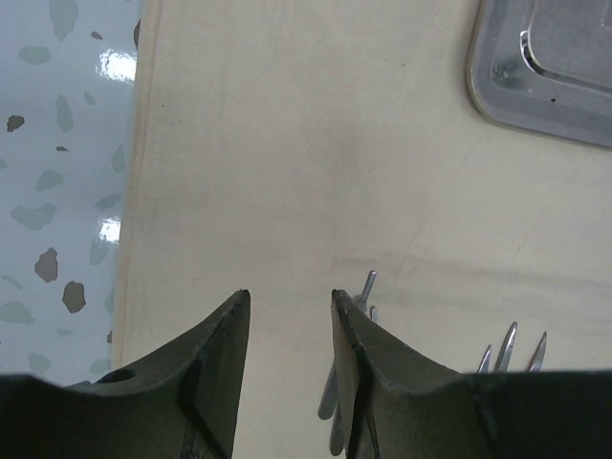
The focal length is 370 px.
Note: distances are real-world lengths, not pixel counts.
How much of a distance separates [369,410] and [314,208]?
0.17 m

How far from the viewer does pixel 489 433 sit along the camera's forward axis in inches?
1.21

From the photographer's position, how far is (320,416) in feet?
0.91

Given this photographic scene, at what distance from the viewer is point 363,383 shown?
7.0cm

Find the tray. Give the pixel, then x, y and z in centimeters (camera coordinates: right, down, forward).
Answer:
(498,96), at (11.5, -8.4, 22.8)

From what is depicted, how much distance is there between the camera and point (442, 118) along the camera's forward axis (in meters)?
0.23

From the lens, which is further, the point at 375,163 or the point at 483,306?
the point at 483,306

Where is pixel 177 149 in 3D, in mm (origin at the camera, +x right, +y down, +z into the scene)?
(-74, -45, 203)

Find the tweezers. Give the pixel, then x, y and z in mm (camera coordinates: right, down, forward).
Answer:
[366, 286], at (36, 36, 250)

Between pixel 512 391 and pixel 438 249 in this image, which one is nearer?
pixel 512 391

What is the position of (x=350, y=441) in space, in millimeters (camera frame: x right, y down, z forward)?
(9, 50, 89)

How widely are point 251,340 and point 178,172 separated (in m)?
0.12

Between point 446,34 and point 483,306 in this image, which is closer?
point 446,34

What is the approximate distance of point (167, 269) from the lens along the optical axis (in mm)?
222

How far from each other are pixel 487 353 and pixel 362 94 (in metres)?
0.22

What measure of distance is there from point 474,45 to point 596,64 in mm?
90

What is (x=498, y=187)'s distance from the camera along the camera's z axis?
0.25 m

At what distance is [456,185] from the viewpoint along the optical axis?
24.1cm

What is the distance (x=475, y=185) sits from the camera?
0.24m
